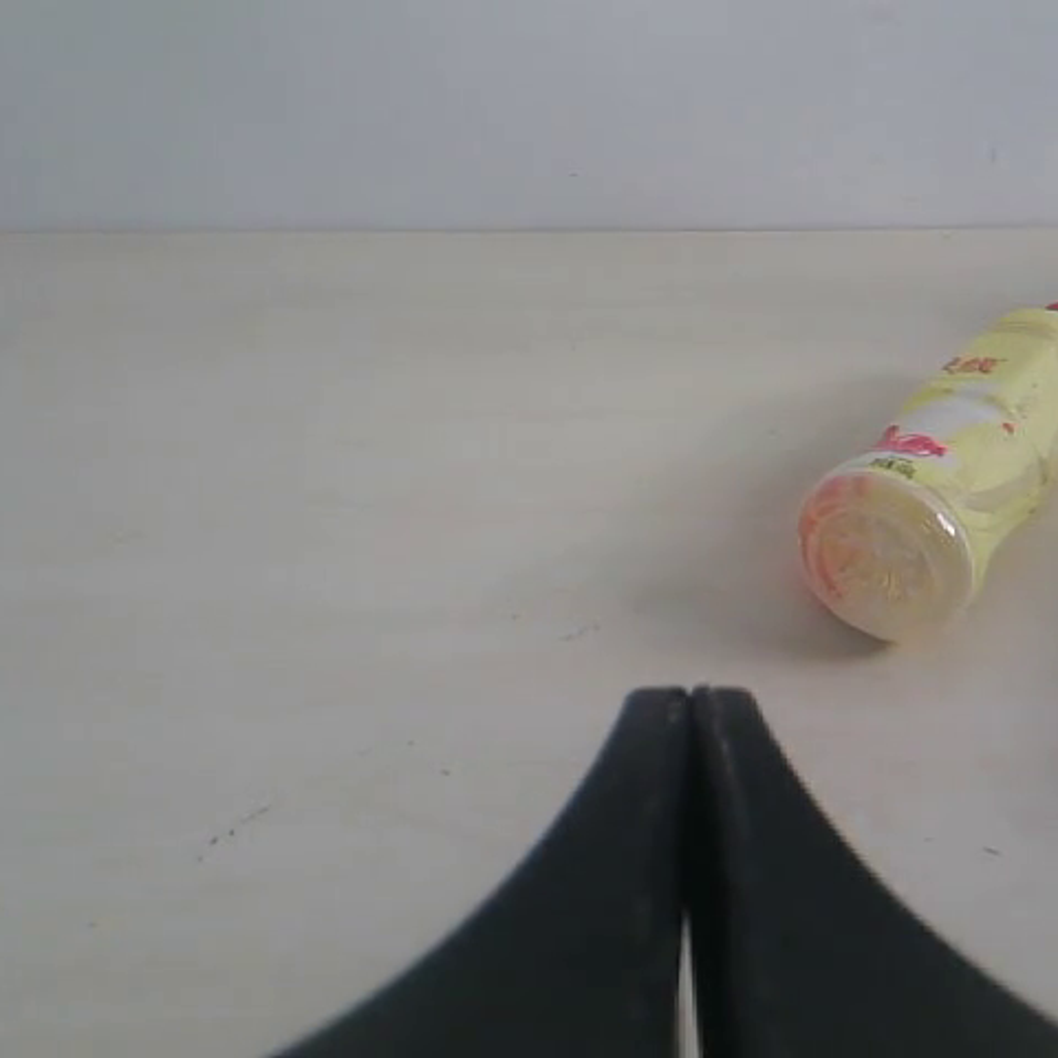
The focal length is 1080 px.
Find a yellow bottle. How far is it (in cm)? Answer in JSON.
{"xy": [904, 523], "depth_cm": 32.5}
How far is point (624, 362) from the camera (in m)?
0.532
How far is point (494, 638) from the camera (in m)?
0.370
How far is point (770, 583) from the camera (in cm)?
39.7
